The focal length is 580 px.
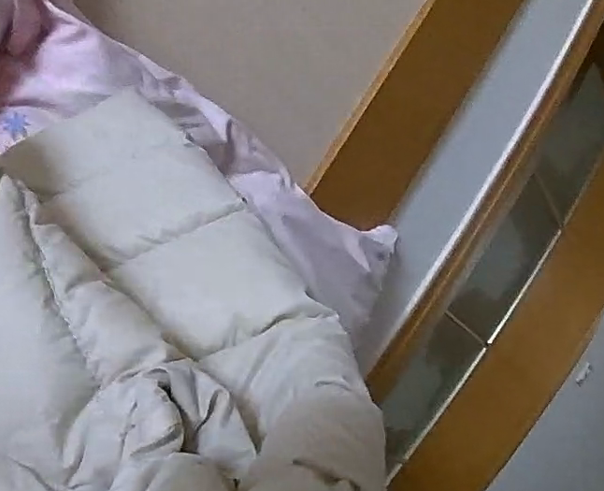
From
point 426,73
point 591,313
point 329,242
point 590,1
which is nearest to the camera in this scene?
point 329,242

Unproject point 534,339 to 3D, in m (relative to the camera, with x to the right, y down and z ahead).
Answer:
(0.755, 0.264, 1.745)

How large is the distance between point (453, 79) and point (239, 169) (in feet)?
1.434

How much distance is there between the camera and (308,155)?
0.753 meters

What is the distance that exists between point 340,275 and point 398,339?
0.390m

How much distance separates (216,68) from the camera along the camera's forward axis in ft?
2.058

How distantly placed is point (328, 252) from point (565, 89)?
735 mm

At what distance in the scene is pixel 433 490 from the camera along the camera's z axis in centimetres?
168.6

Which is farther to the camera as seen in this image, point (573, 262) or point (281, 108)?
point (573, 262)

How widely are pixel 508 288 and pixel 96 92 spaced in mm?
1605

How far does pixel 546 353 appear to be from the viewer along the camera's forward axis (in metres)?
1.708

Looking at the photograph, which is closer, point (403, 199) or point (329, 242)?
point (329, 242)

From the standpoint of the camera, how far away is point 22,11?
0.413 metres

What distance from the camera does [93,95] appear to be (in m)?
0.450

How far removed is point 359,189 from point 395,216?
9.9 centimetres

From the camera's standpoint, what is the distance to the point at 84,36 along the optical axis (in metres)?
0.440

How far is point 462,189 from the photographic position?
973 mm

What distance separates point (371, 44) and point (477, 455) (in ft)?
4.516

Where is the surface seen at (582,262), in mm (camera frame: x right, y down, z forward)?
(937, 10, 1772)

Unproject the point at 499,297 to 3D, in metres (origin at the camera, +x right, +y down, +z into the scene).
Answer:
(0.638, 0.143, 1.784)

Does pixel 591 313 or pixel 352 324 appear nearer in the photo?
pixel 352 324

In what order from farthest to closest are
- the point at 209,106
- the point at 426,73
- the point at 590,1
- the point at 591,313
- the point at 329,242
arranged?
the point at 591,313
the point at 590,1
the point at 426,73
the point at 329,242
the point at 209,106

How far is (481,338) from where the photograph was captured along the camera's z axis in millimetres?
1806
